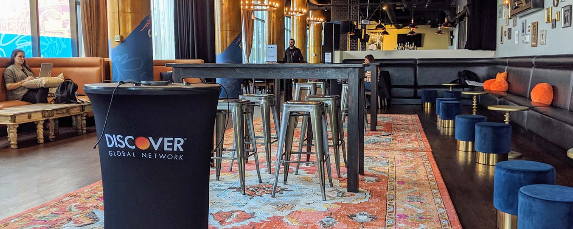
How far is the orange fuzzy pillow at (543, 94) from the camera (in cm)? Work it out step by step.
Opposite edges: (529, 94), (553, 94)
Actual span ≈ 28.5 cm
Span in pixels = 553 − 529 = 24 px
Focal length ≈ 480 px
Depth = focal length × actual span / span in pixels = 480 × 28.5 / 24 = 570.0 cm
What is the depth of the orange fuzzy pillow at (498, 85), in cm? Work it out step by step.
Opposite edges: (489, 85), (508, 86)
Actual span ≈ 31.6 cm
Span in pixels = √((508 − 489)² + (86 − 85)²) = 19 px
Depth = focal length × actual span / span in pixels = 480 × 31.6 / 19 = 798.3 cm
